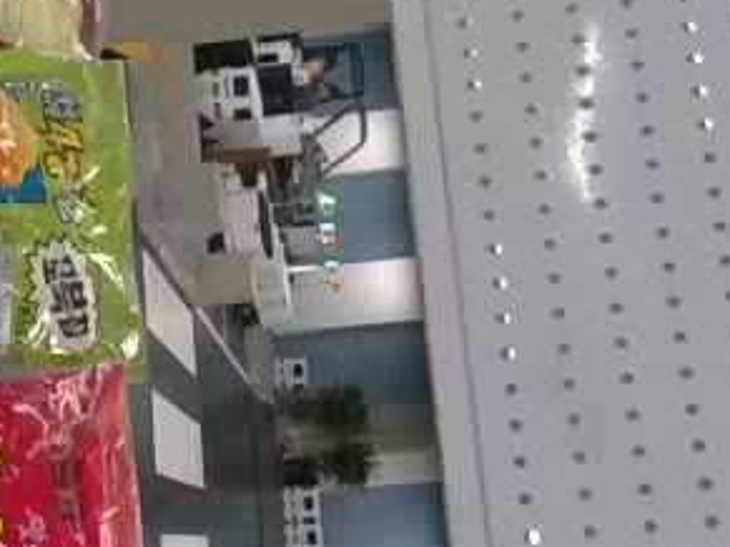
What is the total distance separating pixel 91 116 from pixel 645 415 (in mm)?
283

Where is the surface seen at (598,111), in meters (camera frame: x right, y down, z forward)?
(0.104, -0.073, 0.478)

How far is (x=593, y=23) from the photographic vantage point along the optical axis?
1.608 ft

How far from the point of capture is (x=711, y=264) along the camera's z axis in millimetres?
459

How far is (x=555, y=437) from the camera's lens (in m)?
0.43

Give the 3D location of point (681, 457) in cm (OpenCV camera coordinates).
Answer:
(13.3, 7.9, 43.4)

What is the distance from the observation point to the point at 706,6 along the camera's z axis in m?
0.49

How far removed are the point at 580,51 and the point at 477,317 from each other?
0.447 ft

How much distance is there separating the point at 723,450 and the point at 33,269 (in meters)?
0.31

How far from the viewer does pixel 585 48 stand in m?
0.49

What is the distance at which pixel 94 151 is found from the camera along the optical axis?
1.504 feet

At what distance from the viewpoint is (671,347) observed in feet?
1.47

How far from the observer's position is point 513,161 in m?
0.47

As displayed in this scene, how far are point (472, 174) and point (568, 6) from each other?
0.315 ft

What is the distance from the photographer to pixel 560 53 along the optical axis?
0.48 meters

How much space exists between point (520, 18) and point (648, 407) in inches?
7.55

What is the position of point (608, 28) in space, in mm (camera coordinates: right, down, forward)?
(110, -112, 490)
